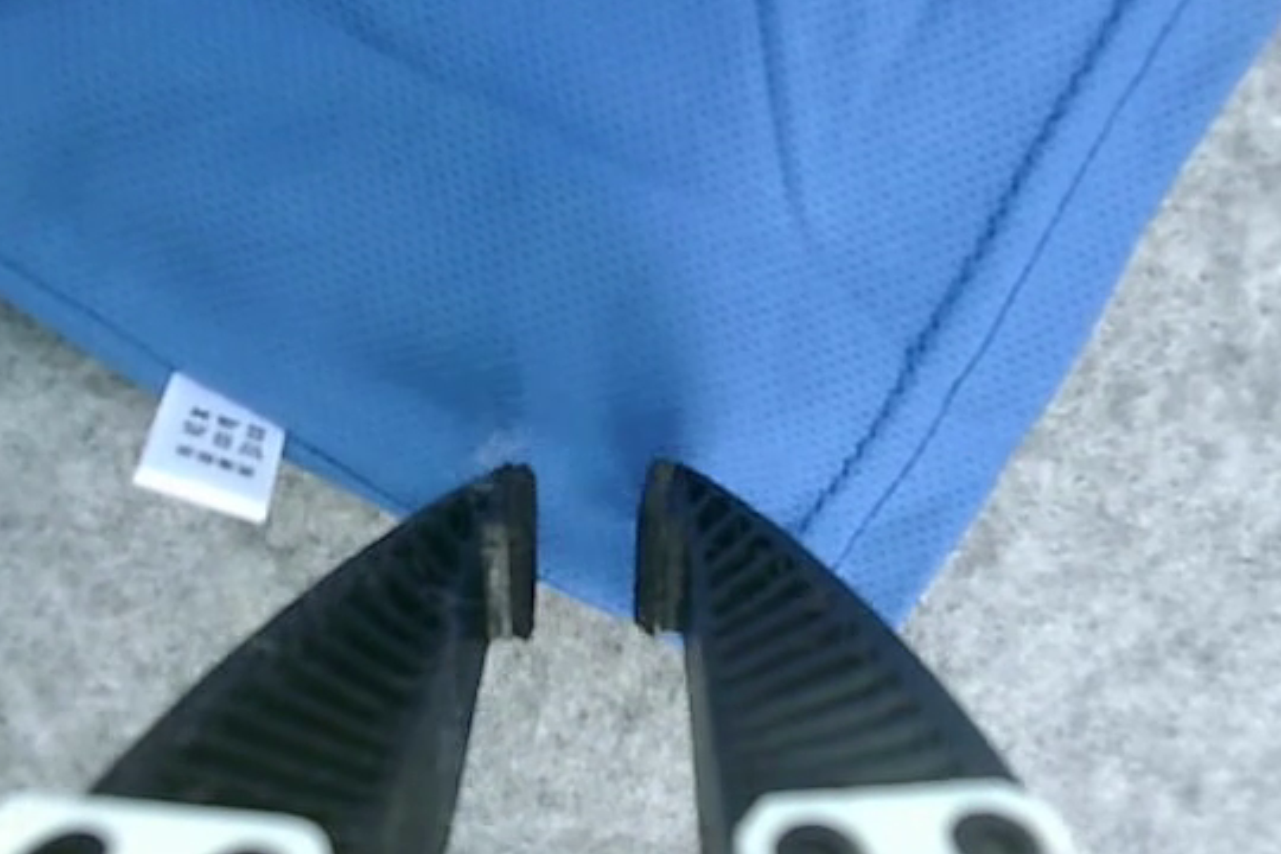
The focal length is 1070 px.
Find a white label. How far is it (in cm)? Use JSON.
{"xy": [209, 444], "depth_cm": 14.5}
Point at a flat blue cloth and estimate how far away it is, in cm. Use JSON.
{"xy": [601, 81], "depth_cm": 14.3}
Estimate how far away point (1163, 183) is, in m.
0.15
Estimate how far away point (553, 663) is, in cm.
15.5
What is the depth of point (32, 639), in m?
0.15
